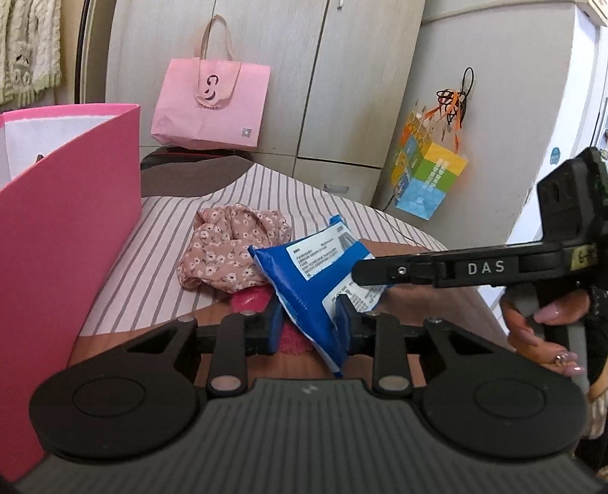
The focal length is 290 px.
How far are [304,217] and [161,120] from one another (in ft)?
2.040

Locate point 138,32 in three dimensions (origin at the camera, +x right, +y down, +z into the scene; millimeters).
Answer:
(-525, -663, 591)

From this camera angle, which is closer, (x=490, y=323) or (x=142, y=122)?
(x=490, y=323)

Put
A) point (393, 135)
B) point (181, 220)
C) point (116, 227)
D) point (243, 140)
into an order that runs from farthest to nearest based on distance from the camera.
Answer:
point (393, 135) → point (243, 140) → point (181, 220) → point (116, 227)

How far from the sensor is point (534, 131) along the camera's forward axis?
390 mm

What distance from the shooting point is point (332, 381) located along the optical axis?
0.204ft

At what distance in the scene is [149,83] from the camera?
0.706 meters

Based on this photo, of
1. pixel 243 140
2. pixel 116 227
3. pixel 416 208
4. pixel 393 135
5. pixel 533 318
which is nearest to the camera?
pixel 533 318

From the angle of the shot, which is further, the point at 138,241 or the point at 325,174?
the point at 325,174

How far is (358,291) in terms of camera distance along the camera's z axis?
178mm

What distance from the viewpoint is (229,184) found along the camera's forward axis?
0.385m

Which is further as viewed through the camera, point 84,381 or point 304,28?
point 304,28

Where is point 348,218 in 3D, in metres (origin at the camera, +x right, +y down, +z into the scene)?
(0.052, -0.034, 0.337)

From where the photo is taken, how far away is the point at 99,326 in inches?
5.79

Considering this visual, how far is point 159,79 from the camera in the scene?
70.8 cm

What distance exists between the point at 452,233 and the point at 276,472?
729 millimetres

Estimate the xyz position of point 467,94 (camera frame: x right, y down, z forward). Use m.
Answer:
(0.422, -0.389, 0.574)

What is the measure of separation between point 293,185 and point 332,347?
0.302 metres

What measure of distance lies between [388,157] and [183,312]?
1.040m

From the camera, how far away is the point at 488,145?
20.84 inches

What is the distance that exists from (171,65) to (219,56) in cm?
15.5

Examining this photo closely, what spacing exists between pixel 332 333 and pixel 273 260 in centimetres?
5.0

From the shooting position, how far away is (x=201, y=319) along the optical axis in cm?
17.9
